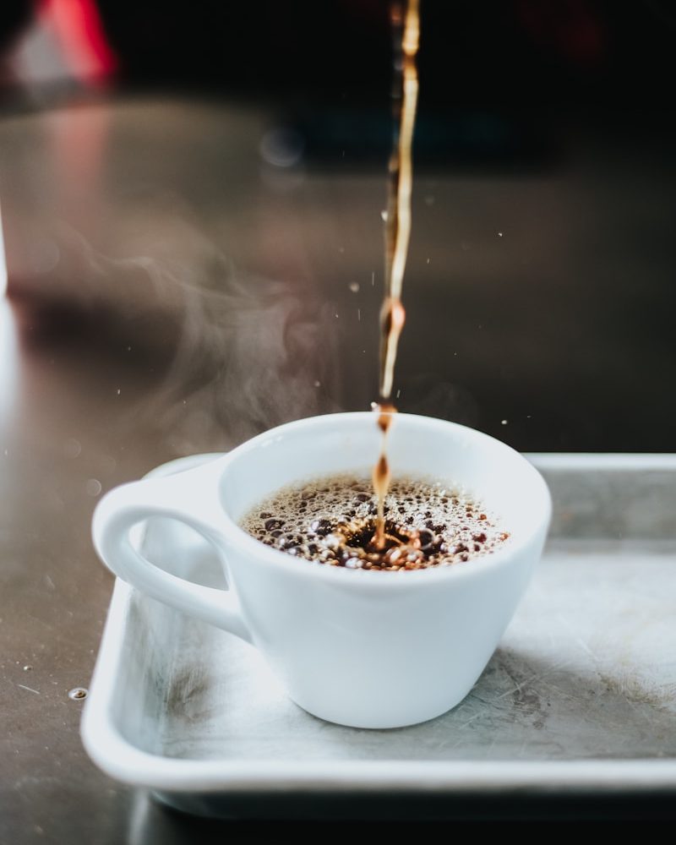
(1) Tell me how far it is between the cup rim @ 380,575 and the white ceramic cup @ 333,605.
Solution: 1.5 cm
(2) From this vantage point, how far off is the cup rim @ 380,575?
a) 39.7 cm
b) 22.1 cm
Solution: a)
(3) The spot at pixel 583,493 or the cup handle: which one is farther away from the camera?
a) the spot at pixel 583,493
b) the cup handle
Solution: a)
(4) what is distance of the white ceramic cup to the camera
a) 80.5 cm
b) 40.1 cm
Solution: b)
